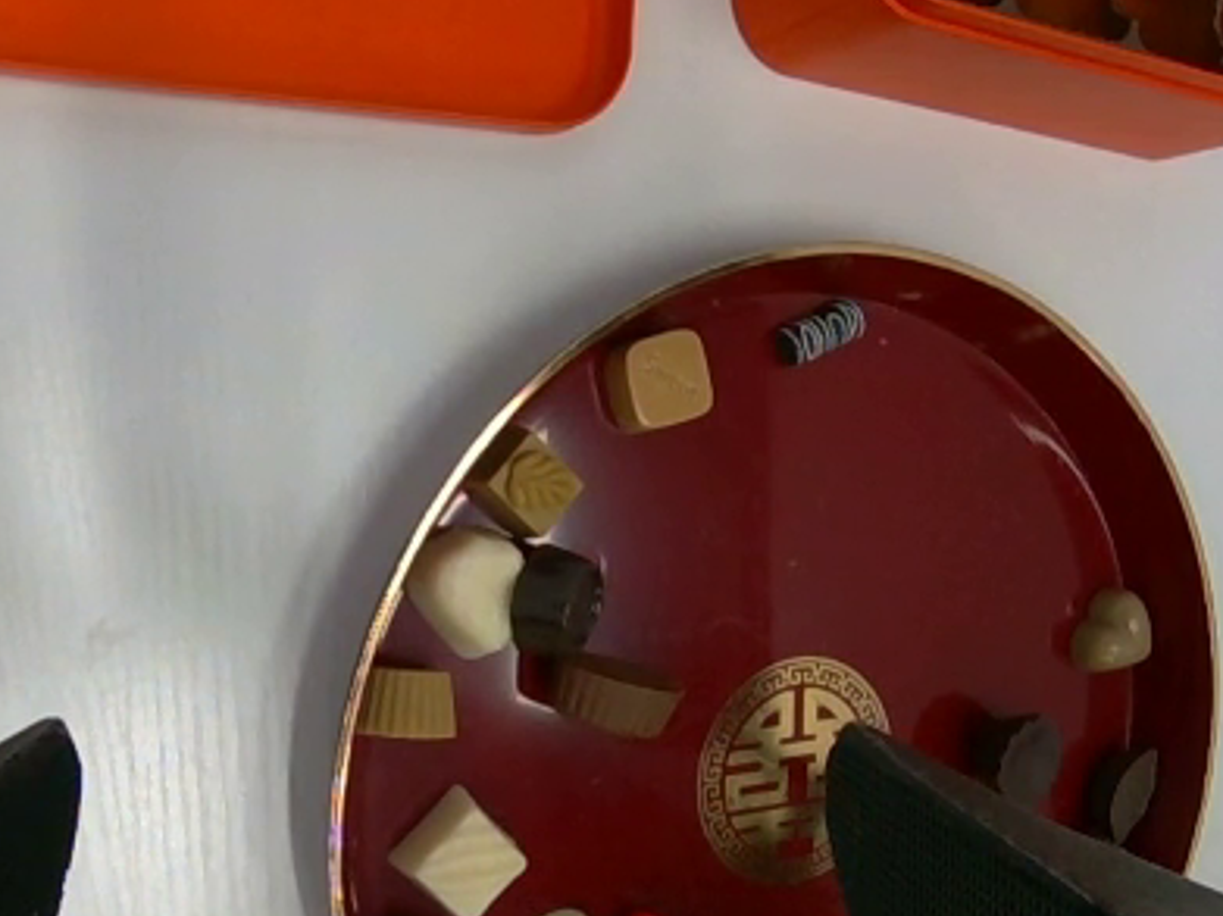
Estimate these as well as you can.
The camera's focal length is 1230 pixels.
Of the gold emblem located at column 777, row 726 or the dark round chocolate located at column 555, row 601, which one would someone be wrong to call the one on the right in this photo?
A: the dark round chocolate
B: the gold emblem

A

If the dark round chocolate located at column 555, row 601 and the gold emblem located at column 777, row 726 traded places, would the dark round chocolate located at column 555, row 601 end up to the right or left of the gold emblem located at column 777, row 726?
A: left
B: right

B

